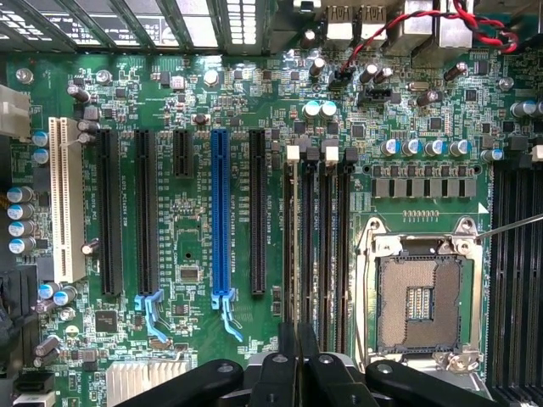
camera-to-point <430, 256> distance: 19.8 cm
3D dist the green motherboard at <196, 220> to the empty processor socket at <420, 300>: 14.1 cm
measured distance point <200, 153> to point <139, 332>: 11.1 cm
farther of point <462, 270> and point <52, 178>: point <462, 270>
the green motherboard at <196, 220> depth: 19.2 cm
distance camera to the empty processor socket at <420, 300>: 19.9 cm
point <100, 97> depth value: 18.5 cm
